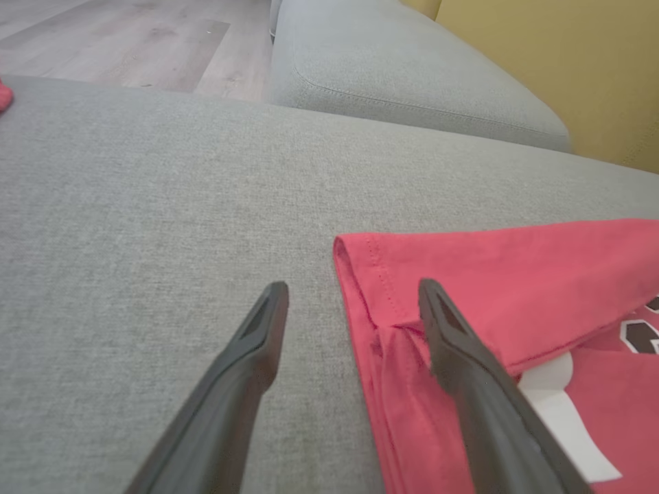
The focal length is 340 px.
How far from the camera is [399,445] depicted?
0.338 ft

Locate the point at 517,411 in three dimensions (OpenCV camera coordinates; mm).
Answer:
(36, 31, 60)

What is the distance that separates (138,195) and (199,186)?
0.100ft

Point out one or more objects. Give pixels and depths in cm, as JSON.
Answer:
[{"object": "yellow backrest", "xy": [599, 76], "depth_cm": 61.5}]

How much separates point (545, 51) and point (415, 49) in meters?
0.341

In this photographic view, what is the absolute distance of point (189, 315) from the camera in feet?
0.443

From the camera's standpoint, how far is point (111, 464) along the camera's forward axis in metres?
0.098

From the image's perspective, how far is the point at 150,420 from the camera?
10.7cm

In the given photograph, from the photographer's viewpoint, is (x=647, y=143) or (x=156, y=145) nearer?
(x=156, y=145)

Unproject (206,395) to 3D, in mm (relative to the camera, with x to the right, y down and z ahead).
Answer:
(-24, 29, 66)

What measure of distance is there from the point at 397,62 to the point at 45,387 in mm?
641

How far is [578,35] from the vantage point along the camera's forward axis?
0.673 m

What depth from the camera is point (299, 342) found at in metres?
0.134

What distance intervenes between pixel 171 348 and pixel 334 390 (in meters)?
0.062

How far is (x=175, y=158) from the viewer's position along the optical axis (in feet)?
0.701

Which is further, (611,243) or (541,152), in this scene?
(541,152)

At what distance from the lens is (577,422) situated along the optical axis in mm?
114

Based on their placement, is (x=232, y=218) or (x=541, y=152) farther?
(x=541, y=152)
